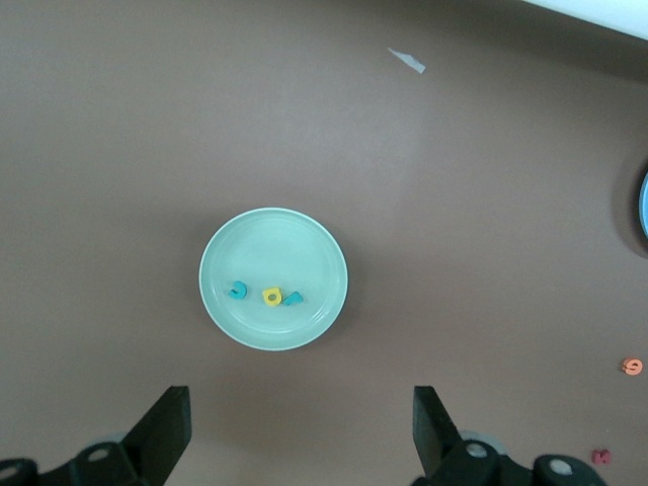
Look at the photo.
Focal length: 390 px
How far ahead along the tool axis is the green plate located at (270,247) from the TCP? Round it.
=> 38 centimeters in the pointing direction.
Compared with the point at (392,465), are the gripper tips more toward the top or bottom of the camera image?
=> The gripper tips are nearer the top of the camera image than the point at (392,465).
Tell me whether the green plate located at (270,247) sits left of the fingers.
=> yes
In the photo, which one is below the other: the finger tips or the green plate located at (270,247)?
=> In the photo, the finger tips are below the green plate located at (270,247).
